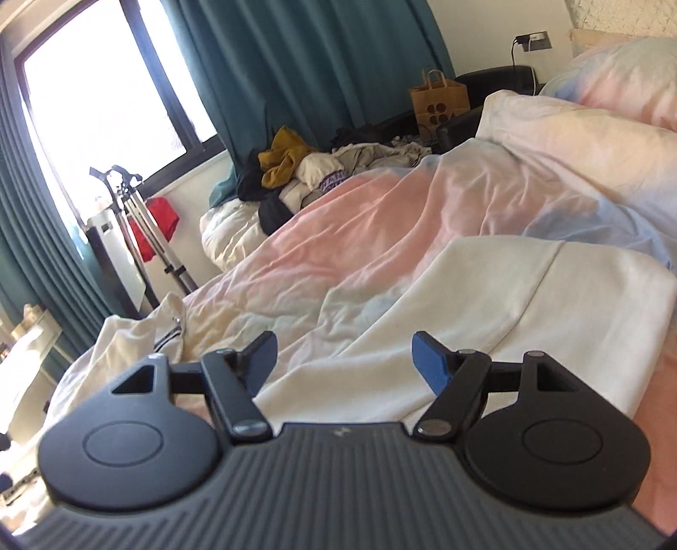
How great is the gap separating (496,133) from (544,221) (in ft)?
1.21

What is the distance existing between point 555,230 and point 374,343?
27.3 cm

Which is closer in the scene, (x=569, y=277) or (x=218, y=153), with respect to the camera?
(x=569, y=277)

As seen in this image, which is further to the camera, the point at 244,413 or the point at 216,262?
the point at 216,262

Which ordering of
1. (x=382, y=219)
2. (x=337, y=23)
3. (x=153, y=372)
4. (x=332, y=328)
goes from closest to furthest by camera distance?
(x=153, y=372) → (x=332, y=328) → (x=382, y=219) → (x=337, y=23)

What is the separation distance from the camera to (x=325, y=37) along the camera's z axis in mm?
1311

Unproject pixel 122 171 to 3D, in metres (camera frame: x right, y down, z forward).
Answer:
(-0.841, -0.344, 0.933)

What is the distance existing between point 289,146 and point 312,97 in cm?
43.6

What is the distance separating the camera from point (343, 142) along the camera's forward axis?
127.9 cm

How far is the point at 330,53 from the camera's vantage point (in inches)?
53.42

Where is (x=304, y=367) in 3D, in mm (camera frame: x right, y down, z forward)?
(-40, 102, 296)

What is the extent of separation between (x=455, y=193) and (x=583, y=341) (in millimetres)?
321

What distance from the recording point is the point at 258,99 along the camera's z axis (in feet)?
4.24

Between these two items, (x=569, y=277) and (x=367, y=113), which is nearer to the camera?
(x=569, y=277)

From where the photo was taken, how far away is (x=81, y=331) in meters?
1.33

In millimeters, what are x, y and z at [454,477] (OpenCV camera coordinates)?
(18, 36, 42)

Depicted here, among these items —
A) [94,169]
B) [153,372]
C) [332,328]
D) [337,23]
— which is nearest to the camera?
[153,372]

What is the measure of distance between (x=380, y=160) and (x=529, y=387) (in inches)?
44.77

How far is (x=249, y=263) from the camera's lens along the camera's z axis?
53.5 centimetres

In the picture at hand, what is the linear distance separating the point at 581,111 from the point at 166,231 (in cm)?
159.9

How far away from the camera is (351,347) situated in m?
0.32

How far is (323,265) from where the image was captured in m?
0.48

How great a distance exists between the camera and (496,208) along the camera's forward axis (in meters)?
0.40
